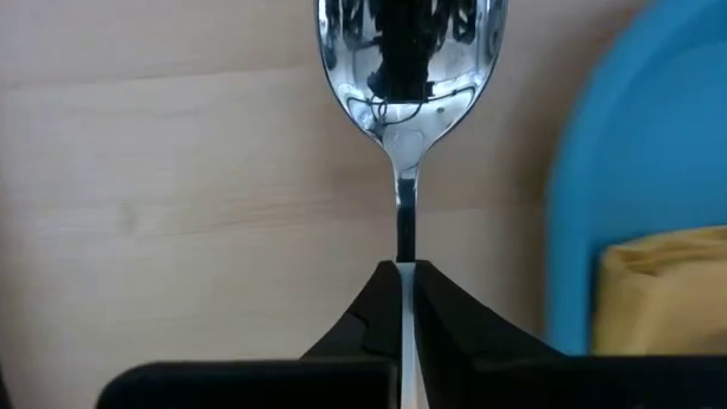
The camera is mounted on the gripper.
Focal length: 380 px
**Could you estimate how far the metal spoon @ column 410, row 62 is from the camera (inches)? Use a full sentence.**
The depth of the metal spoon @ column 410, row 62 is 3.7 inches.

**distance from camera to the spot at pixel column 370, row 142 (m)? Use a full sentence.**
The camera sees the spot at pixel column 370, row 142 at a depth of 0.117 metres.

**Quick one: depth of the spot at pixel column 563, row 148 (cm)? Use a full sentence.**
Measured from the camera, the spot at pixel column 563, row 148 is 10.8 centimetres away.

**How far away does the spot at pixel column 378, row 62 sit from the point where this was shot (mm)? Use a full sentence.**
The distance between the lens and the spot at pixel column 378, row 62 is 93 millimetres.

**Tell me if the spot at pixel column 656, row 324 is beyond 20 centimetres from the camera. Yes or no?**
no

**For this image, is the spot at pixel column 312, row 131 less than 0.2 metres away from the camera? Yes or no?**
yes

